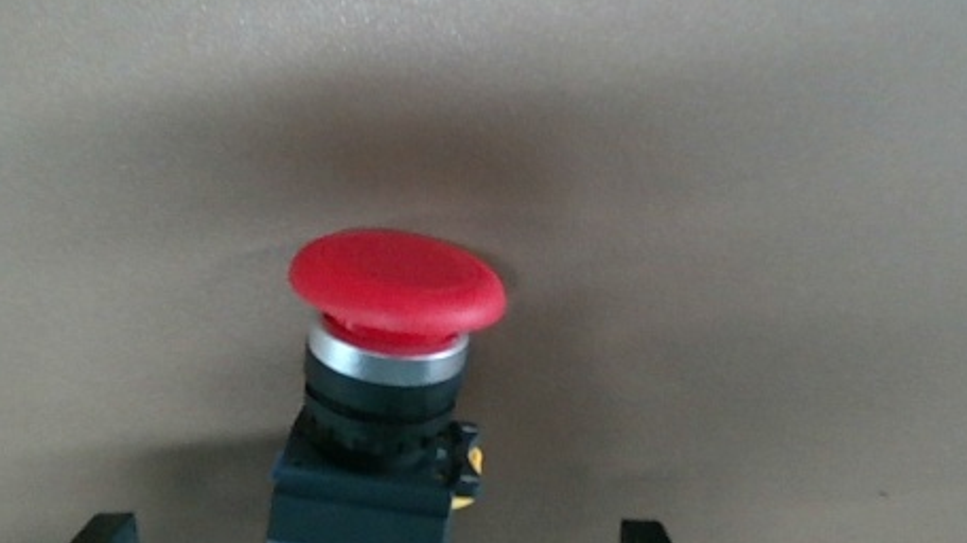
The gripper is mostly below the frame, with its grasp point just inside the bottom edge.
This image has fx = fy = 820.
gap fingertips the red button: 54 millimeters
